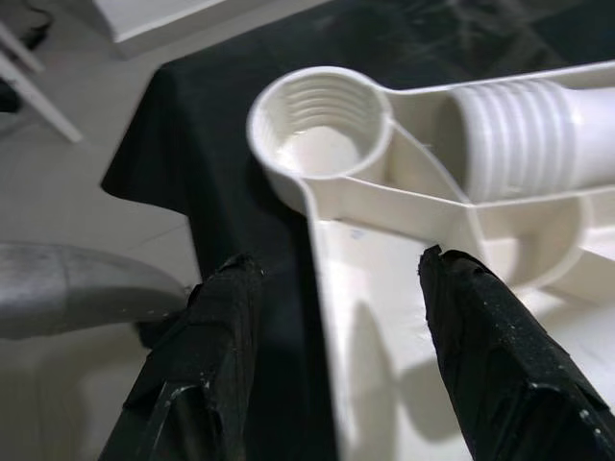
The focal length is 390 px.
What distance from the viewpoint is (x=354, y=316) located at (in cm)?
16.0

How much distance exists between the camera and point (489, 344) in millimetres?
68

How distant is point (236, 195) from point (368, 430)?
0.13 meters

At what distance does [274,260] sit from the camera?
188 millimetres

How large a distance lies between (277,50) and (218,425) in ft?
0.74

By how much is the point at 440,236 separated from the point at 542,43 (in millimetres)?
134

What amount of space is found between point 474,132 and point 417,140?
0.03 meters

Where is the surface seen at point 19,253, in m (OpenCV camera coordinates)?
(-0.292, 0.026, 0.391)

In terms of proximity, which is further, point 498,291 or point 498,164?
point 498,164

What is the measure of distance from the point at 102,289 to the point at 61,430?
0.58 meters

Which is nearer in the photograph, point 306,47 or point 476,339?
point 476,339

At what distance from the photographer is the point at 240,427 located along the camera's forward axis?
7.7 centimetres

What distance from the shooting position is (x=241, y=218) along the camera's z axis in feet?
0.66

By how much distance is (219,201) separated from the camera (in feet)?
0.69

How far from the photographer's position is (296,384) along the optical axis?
0.513 ft

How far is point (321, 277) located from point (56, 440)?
3.118 feet

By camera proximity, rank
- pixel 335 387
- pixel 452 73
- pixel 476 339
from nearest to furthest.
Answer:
pixel 476 339 → pixel 335 387 → pixel 452 73

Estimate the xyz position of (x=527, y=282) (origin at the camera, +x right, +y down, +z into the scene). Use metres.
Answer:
(0.090, 0.023, 0.163)

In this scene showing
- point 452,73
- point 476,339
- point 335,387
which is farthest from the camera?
point 452,73

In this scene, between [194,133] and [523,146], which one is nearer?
[523,146]

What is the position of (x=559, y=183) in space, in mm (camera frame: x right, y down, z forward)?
(107, -18, 169)

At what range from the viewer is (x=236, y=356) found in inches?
2.85

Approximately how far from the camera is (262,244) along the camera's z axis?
194mm
